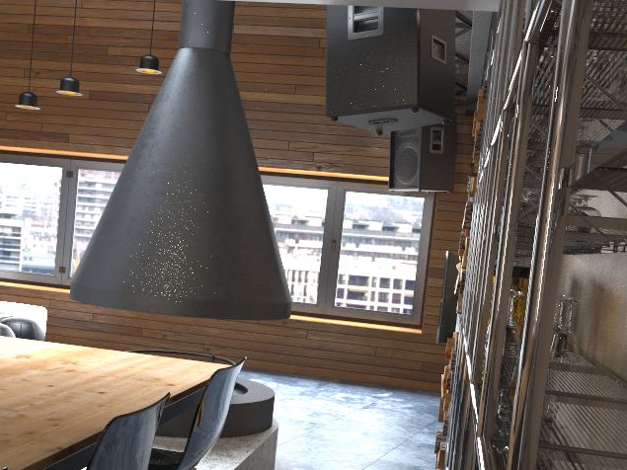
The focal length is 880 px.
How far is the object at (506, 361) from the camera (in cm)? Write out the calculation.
Edge pixels: (447, 357), (518, 357)
True size ≈ 33.3 cm
Apparent size = 518 - 447 = 71 px
Distance = focal length × true size / apparent size = 880 × 33.3 / 71 = 412.7 cm
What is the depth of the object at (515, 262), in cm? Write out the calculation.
Edge pixels: (459, 258), (529, 259)
True size ≈ 32.2 cm
Apparent size = √((529 - 459)² + (259 - 258)²) = 70 px
Distance = focal length × true size / apparent size = 880 × 32.2 / 70 = 404.8 cm
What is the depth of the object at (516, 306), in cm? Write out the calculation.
Edge pixels: (520, 277), (513, 341)
True size ≈ 21.7 cm
Apparent size = √((520 - 513)² + (341 - 277)²) = 64 px
Distance = focal length × true size / apparent size = 880 × 21.7 / 64 = 298.4 cm
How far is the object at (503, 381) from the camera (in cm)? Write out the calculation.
Edge pixels: (447, 380), (516, 380)
True size ≈ 32.2 cm
Apparent size = 516 - 447 = 69 px
Distance = focal length × true size / apparent size = 880 × 32.2 / 69 = 410.7 cm
